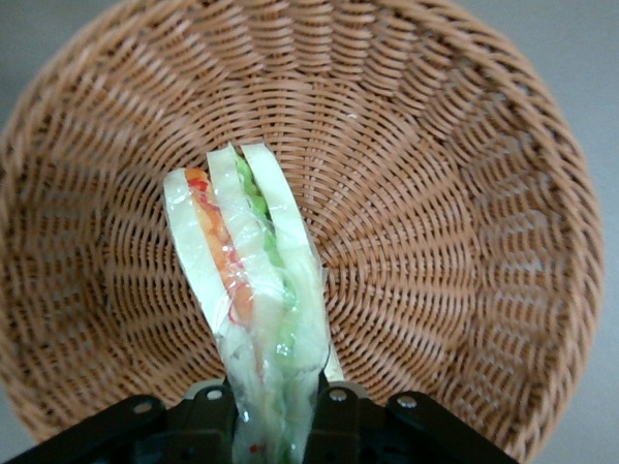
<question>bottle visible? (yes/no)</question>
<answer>no</answer>
<question>What's the range from the camera to pixel [197, 60]?</question>
<answer>~200 millimetres</answer>
<question>sandwich visible? (yes/no)</question>
<answer>yes</answer>
<question>Find a brown wicker basket. Give the pixel, then the depth in mm.</question>
<answer>[442, 189], 220 millimetres</answer>
